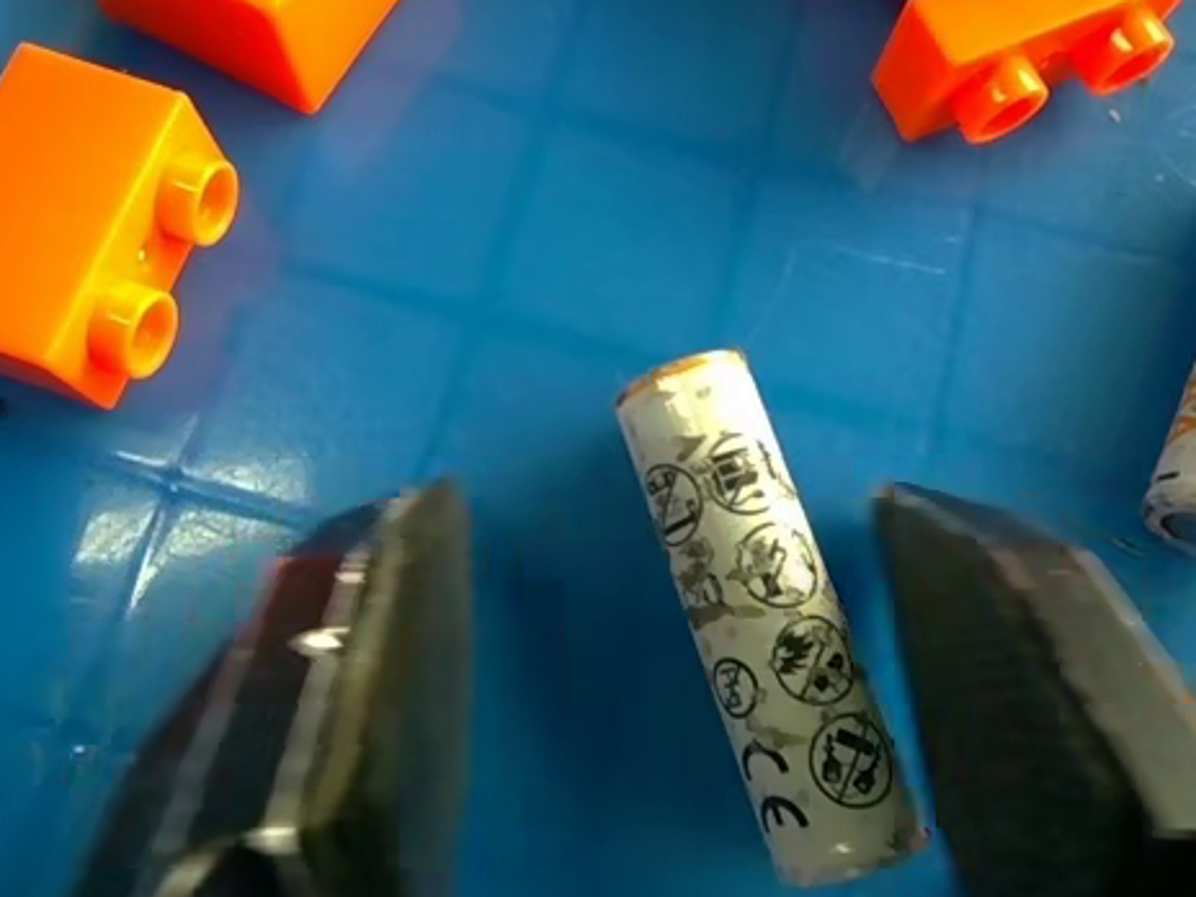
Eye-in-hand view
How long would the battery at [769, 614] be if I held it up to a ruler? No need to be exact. 2 in
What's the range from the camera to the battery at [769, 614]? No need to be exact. 3 in
